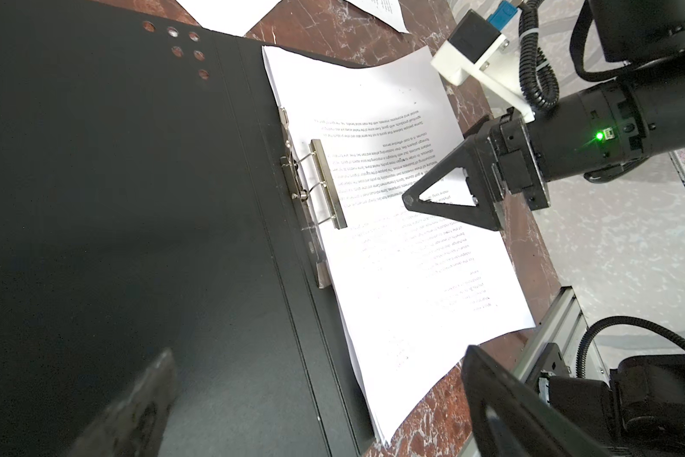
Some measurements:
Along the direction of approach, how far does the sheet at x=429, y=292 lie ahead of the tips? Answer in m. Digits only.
0.155
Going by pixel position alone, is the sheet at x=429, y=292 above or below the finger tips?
above
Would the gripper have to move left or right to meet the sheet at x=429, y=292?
right
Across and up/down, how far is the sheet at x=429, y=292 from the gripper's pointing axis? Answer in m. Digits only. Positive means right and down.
(0.113, 0.121)
